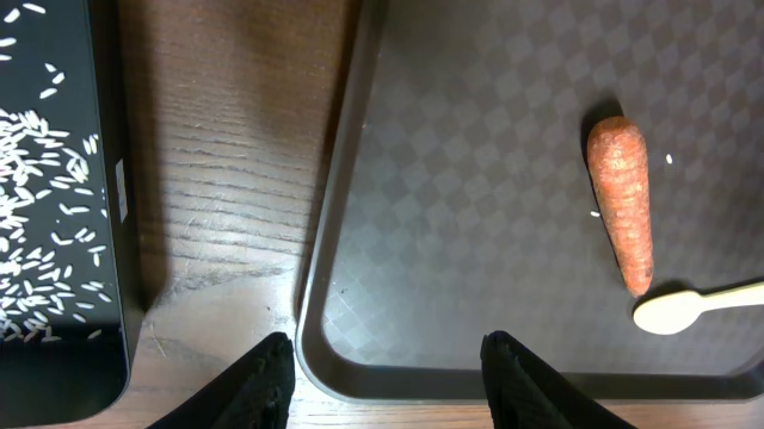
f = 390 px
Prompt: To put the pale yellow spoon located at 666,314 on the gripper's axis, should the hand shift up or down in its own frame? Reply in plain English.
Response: It's down in the gripper's frame.

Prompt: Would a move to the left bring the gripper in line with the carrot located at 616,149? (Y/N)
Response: N

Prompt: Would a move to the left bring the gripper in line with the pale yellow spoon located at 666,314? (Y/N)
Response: N

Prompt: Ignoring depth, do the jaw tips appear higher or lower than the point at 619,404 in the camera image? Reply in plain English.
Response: In the camera image, the jaw tips appear higher than the point at 619,404.

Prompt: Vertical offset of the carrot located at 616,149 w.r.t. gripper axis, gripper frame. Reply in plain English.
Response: Target offset 1.8 cm up.

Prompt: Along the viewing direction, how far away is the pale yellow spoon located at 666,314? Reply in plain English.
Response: Estimated at 26.6 cm.

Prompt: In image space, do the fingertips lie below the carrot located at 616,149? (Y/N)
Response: Y.

